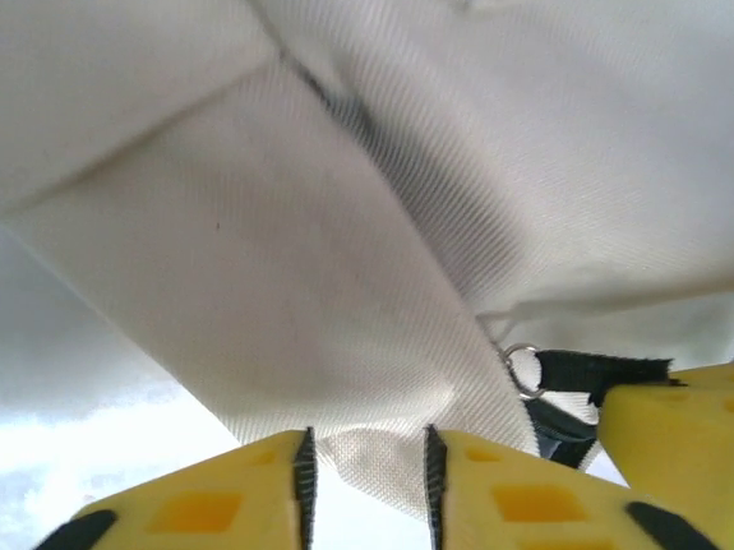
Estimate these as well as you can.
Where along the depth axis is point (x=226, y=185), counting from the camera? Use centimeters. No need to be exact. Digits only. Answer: 10
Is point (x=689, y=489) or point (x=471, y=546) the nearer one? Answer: point (x=471, y=546)
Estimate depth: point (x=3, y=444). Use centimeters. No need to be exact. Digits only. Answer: 11
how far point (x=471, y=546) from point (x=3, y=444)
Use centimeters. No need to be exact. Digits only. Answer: 10
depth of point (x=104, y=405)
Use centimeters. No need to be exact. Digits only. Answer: 12
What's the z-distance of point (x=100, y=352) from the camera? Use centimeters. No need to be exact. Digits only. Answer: 11
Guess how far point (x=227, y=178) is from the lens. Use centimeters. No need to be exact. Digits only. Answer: 10
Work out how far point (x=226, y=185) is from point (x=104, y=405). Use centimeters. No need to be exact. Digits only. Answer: 6
